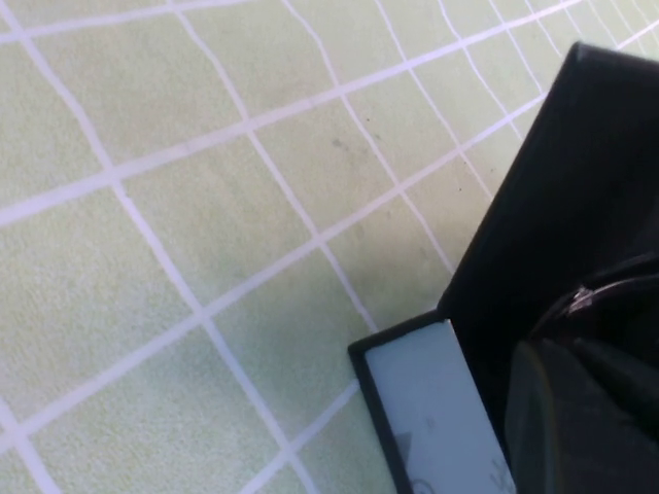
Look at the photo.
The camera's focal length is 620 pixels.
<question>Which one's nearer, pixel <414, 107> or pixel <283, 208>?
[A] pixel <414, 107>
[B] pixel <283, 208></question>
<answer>[B] pixel <283, 208></answer>
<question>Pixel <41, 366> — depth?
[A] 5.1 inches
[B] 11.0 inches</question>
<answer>[A] 5.1 inches</answer>
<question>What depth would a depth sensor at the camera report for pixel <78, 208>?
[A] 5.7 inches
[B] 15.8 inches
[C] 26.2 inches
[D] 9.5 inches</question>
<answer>[A] 5.7 inches</answer>
